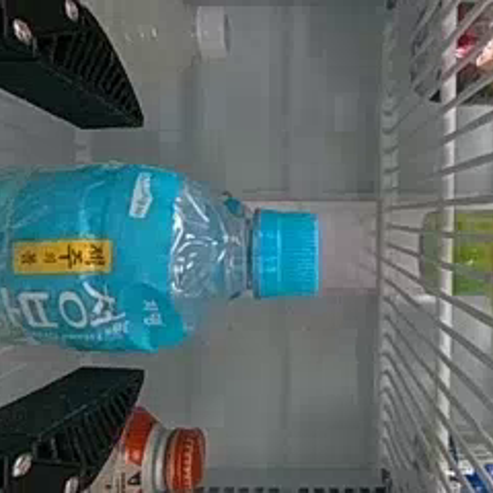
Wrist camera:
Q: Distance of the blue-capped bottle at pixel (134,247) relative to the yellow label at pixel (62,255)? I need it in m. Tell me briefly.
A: It's about 0.02 metres.
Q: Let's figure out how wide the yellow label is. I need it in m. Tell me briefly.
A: About 0.01 metres across.
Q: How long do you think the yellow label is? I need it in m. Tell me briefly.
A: That's around 0.03 metres.
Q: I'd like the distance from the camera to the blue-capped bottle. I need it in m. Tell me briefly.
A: Maybe 0.13 metres.
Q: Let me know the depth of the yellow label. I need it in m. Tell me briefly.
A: It's roughly 0.13 metres from the lens.
